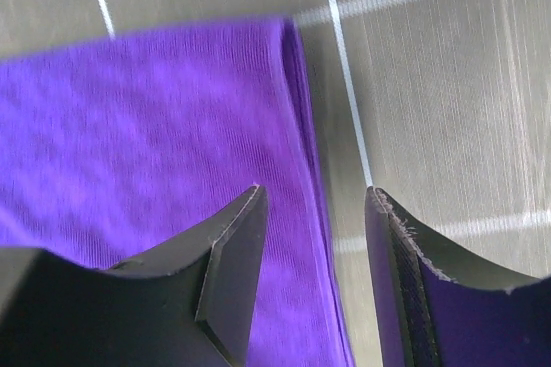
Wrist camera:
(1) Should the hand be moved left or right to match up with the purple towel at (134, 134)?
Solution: left
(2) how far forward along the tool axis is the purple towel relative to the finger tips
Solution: 4.7 cm
